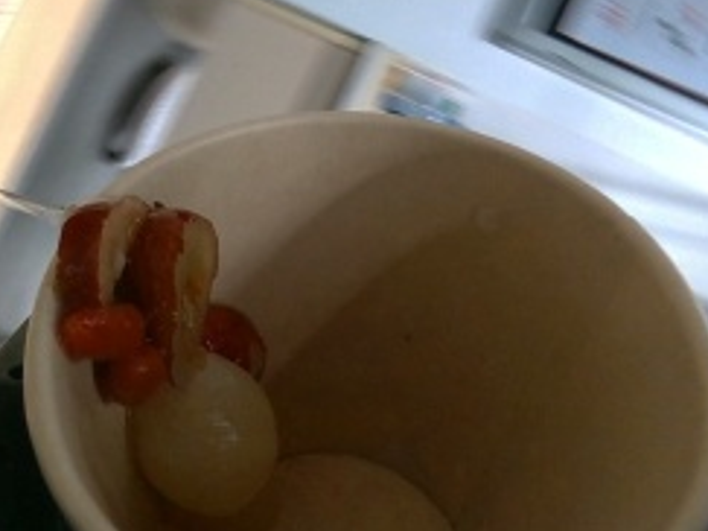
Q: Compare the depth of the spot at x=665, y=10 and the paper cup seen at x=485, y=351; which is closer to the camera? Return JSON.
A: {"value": "paper cup seen at x=485, y=351"}
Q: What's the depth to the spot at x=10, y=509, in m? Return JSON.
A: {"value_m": 0.069}
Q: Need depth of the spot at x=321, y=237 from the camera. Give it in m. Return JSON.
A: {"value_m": 0.115}
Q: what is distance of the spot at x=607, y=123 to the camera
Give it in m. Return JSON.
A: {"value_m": 1.433}
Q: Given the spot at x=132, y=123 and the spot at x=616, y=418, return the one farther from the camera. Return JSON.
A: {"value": "spot at x=132, y=123"}
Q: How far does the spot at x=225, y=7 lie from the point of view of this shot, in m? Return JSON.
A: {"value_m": 1.431}
